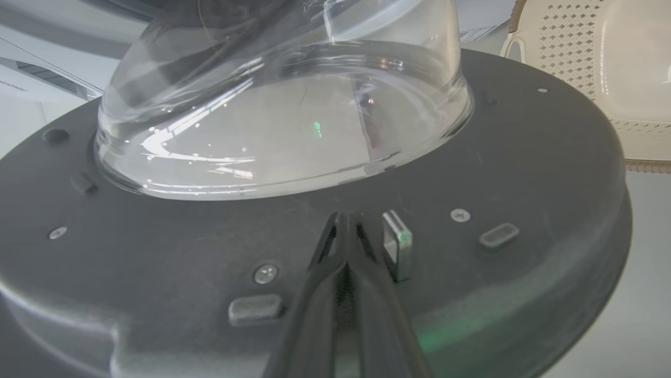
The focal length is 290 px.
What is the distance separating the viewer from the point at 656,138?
0.321 meters

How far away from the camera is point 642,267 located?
0.372 m

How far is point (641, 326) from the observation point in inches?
14.60

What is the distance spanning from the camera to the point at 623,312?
15.55 inches

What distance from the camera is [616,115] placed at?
1.123 feet

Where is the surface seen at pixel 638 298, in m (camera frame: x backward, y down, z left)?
(-0.377, 0.155, -0.434)

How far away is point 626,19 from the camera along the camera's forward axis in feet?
1.028

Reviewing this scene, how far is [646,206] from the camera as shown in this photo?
0.369m

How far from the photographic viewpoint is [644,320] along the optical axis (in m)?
0.367

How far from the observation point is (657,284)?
1.162 feet
